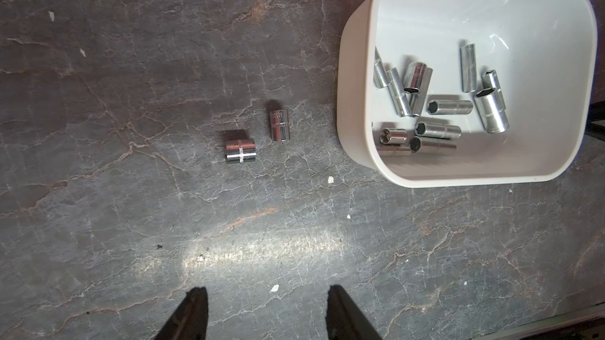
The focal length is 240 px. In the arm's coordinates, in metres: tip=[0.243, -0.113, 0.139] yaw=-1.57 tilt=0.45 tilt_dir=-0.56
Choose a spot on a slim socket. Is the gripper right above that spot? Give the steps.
Slim socket: at (438, 106)
Going straight down, the gripper lands at: (230, 207)
Error right in the picture: about 0.218 m
Error up in the picture: about 0.091 m
Picture right, in the arm's axes = (cos(yaw), sin(yaw)) = (cos(-1.57), sin(-1.57)) = (0.001, -1.000)
Picture up, in the arm's axes = (-sin(yaw), cos(yaw)) = (1.000, 0.001)
Move = error right * picture right + error up * picture up = 0.218 * (0.001, -1.000) + 0.091 * (1.000, 0.001) = (0.091, -0.218) m
New position = tip + move = (0.243, -0.113) + (0.091, -0.218) = (0.334, -0.331) m
Distance to move = sqrt(0.091^2 + (-0.218)^2) = 0.236 m
Lined up (within 0.02 m)? 0.236 >= 0.02, so no
